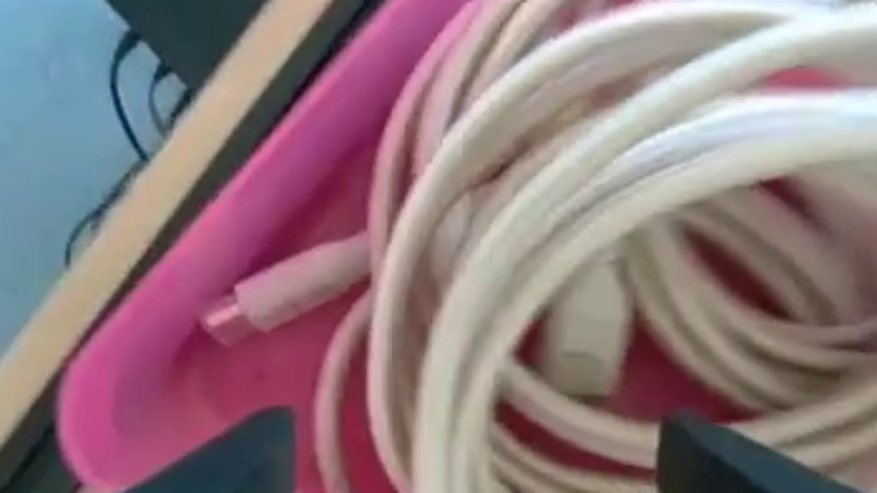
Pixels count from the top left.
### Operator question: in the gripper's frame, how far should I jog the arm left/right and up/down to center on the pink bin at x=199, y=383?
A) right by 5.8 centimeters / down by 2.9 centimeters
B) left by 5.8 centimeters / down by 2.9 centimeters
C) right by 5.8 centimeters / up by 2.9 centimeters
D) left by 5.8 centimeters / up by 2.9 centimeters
B

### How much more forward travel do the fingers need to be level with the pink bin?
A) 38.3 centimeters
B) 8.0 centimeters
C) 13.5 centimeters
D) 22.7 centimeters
B

